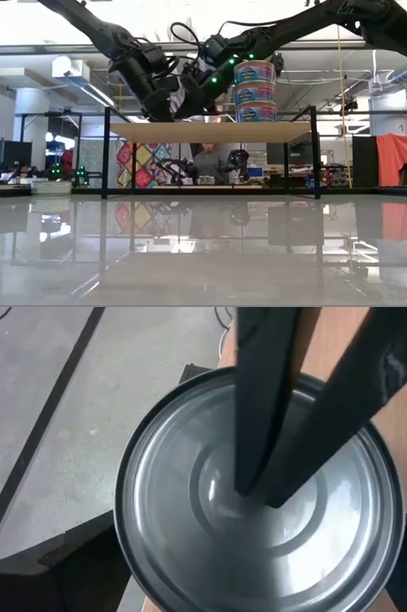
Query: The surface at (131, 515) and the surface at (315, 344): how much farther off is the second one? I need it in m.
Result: 0.21 m.
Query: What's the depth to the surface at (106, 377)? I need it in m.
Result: 1.39 m.
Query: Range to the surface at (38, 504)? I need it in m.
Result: 1.25 m.
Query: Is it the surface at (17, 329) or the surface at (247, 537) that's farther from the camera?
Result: The surface at (17, 329).
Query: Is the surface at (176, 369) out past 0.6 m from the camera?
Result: Yes.
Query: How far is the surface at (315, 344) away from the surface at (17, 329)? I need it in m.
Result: 1.84 m.
